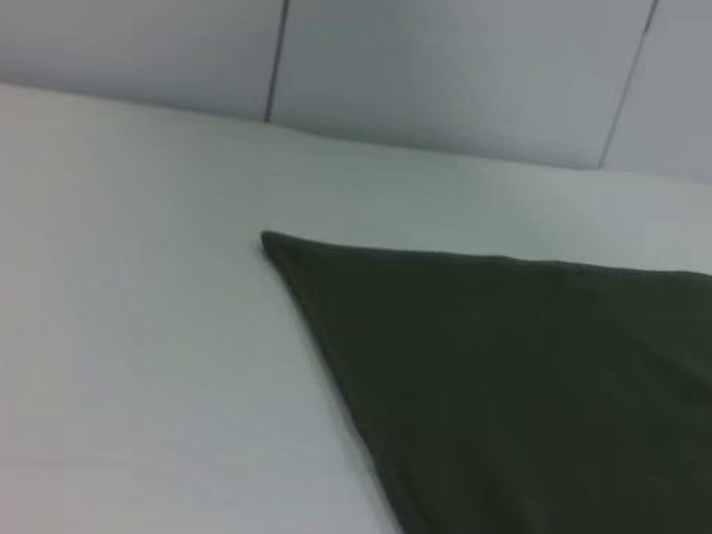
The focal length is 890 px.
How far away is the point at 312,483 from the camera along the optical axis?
1.258ft

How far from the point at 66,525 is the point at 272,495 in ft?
0.278

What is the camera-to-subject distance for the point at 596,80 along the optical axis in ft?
3.270

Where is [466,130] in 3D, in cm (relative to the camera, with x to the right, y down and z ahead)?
(11.9, -14.8, 97.7)

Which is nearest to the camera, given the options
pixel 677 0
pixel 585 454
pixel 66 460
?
pixel 66 460

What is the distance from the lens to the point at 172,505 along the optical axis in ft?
1.149

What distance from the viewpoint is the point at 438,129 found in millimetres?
968

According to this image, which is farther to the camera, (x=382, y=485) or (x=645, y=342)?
(x=645, y=342)

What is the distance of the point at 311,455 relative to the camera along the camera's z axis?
0.403 m

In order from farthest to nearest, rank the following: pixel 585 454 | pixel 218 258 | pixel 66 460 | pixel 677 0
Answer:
pixel 677 0 > pixel 218 258 > pixel 585 454 > pixel 66 460

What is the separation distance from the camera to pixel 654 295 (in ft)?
2.278

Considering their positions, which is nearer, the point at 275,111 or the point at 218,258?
the point at 218,258

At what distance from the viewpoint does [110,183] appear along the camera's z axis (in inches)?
26.38

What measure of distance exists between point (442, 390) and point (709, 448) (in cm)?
14.7

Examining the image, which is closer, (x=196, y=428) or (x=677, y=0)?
(x=196, y=428)

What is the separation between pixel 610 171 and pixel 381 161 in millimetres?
313

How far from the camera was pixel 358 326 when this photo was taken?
535 mm

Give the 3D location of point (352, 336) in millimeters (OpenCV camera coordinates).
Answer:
(-2, 41, 521)

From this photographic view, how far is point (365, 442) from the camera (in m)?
0.421

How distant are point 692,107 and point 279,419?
2.598 feet

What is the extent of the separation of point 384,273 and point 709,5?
23.64 inches

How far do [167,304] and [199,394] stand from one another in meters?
0.096

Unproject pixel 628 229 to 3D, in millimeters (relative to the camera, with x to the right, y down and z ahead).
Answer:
(251, -34, 843)
